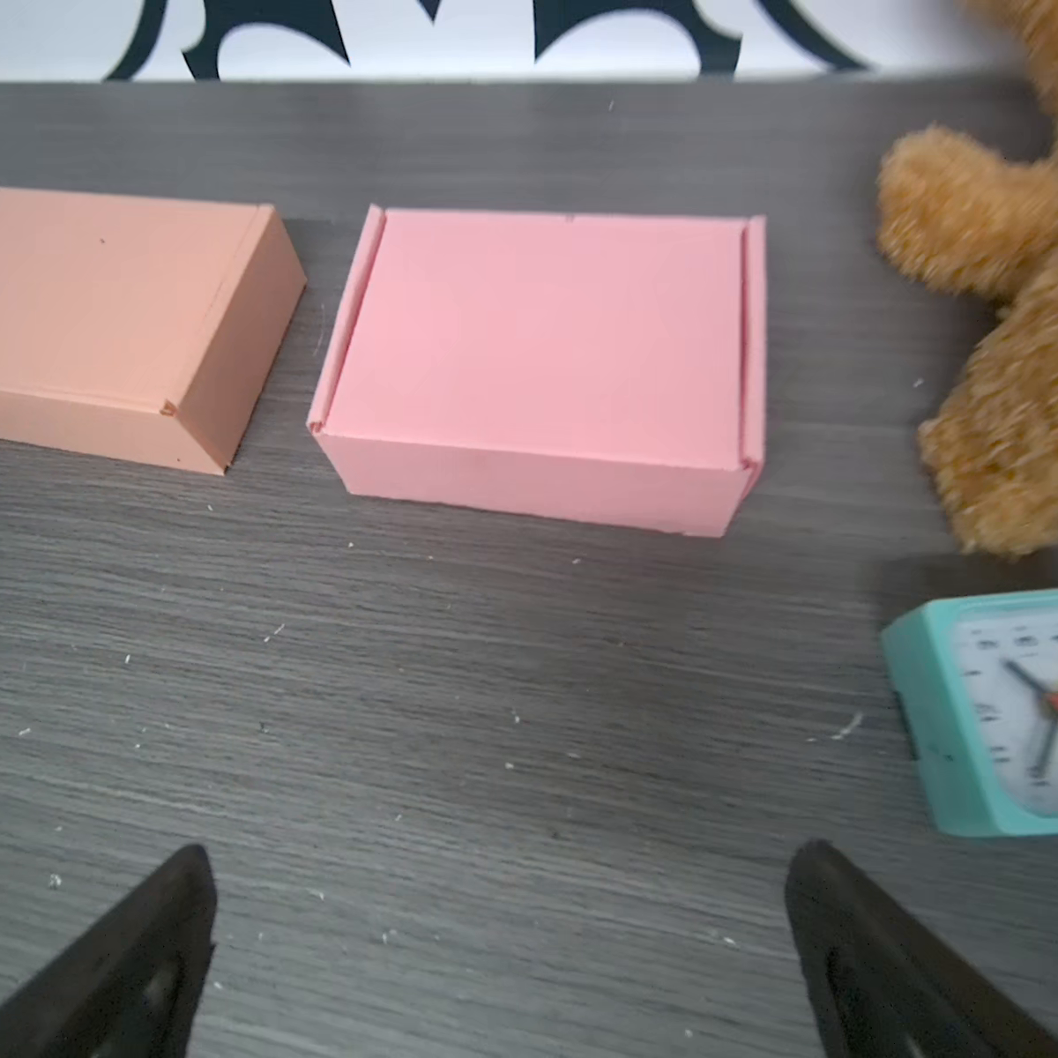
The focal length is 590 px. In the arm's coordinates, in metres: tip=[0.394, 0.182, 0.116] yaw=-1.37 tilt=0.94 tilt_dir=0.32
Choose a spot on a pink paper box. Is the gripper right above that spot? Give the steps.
Pink paper box: pixel (547, 368)
Going straight down, the gripper lands at: (552, 859)
Gap right in the image ≈ 0.007 m
Gap up in the image ≈ 0.145 m
Image right, in the arm's axes = (cos(yaw), sin(yaw)) = (cos(-1.37), sin(-1.37)) = (0.199, -0.980)
Image up, in the arm's axes = (-sin(yaw), cos(yaw)) = (0.980, 0.199)
Move = gap right × image right + gap up × image up = 0.007 × (0.199, -0.980) + 0.145 × (0.980, 0.199) = (0.143, 0.022) m
Target = tip + move = (0.394, 0.182) + (0.143, 0.022) = (0.537, 0.204) m
Distance to move = √(0.143² + 0.022²) = 0.145 m
Lined up (within 0.02 m)? 0.145 ≥ 0.02, so no
